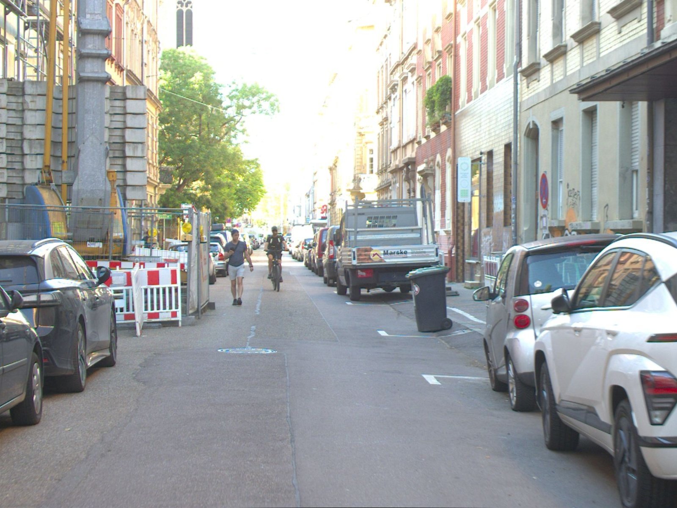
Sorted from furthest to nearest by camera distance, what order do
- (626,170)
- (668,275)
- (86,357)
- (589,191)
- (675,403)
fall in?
(589,191) → (626,170) → (86,357) → (668,275) → (675,403)

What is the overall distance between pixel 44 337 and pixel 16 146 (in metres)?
17.2

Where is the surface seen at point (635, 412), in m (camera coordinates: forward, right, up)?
(7.95, 1.63, -0.87)

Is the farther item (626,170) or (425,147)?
(425,147)

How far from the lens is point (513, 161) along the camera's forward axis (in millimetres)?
36649

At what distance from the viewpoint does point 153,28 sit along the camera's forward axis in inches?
2643

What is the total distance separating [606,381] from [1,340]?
412 cm

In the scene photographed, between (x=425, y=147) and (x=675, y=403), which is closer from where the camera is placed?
(x=675, y=403)

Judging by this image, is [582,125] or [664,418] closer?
[664,418]

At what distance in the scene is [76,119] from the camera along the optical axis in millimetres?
29009

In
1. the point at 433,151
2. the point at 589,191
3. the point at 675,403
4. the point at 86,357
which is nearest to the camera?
the point at 675,403

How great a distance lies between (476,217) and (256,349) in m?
27.0

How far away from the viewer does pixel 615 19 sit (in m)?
25.1

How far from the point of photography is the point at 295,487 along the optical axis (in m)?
8.77

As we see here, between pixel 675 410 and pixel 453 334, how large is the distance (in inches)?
614

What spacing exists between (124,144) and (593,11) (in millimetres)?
9511

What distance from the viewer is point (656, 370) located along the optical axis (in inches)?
302

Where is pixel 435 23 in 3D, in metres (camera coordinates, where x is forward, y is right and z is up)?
(57.00, 3.81, 9.03)

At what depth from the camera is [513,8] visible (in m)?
37.1

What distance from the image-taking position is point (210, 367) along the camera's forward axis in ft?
53.4

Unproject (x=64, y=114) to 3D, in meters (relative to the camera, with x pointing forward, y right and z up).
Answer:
(27.70, -5.22, 2.65)

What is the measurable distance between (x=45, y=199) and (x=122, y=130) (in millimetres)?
2318

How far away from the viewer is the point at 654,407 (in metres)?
7.59
